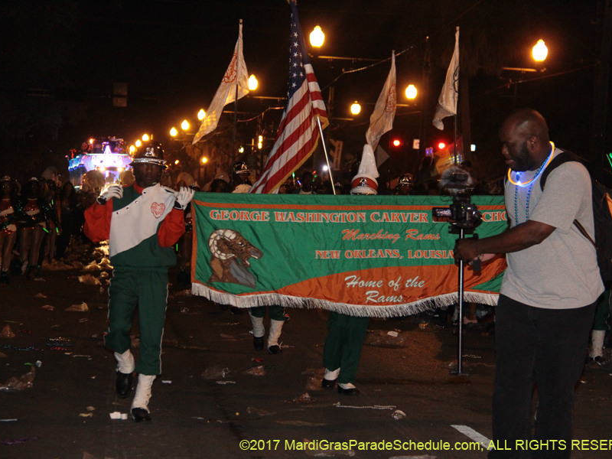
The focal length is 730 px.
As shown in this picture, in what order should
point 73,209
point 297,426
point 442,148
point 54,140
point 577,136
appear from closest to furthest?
point 297,426, point 73,209, point 442,148, point 577,136, point 54,140

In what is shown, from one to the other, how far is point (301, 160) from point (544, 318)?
16.8 ft

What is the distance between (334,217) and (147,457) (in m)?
3.57

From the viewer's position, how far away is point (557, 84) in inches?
1704

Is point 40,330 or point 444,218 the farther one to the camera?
point 40,330

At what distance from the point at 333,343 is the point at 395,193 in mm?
7082

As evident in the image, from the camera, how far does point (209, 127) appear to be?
10.3 meters

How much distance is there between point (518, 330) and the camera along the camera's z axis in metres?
4.16

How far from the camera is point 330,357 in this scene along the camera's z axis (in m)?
6.81

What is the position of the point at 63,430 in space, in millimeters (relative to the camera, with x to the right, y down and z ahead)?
(-1781, 1477, 5359)

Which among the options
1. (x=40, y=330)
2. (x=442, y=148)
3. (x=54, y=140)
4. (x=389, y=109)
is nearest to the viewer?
(x=40, y=330)

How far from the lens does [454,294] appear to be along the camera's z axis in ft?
26.1

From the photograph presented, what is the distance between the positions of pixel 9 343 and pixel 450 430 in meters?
5.30

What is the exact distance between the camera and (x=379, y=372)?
775 centimetres

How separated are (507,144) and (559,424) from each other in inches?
63.1

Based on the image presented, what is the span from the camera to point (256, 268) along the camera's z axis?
25.1ft

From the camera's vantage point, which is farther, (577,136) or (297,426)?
(577,136)

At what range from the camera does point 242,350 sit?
28.3 feet

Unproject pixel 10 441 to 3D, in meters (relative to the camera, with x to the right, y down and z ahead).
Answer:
(-2.05, 1.47, 5.04)

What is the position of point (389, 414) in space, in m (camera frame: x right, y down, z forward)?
(0.71, 1.56, 6.12)

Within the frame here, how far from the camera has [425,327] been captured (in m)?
10.9

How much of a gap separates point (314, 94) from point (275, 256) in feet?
7.74

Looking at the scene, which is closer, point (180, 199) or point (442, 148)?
point (180, 199)
